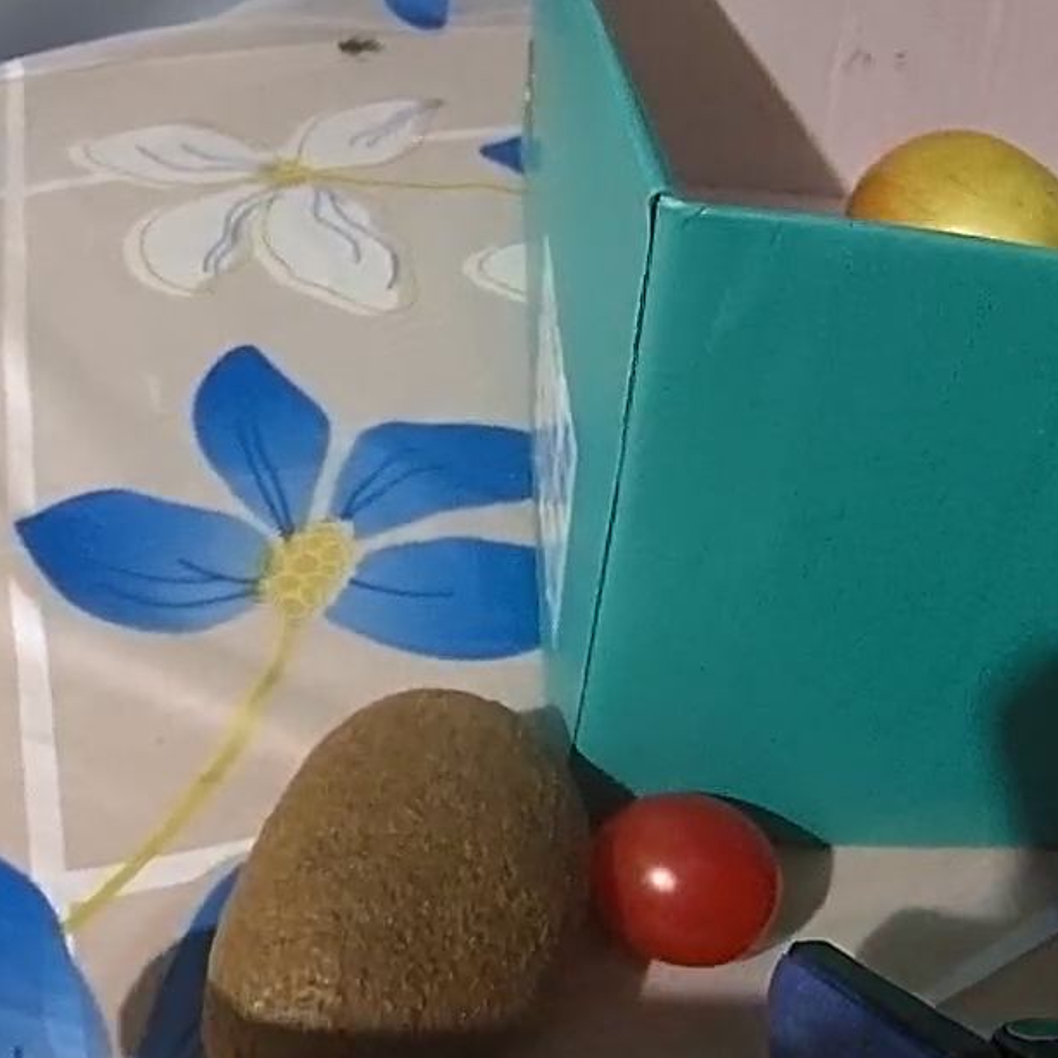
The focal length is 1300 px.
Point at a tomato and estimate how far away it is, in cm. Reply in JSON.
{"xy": [686, 875], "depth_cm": 17.3}
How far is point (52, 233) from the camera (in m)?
0.316
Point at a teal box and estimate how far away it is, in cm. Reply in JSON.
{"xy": [917, 534], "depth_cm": 14.1}
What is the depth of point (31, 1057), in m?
0.176
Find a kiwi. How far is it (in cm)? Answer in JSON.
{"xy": [408, 900], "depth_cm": 15.3}
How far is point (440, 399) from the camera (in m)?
0.268
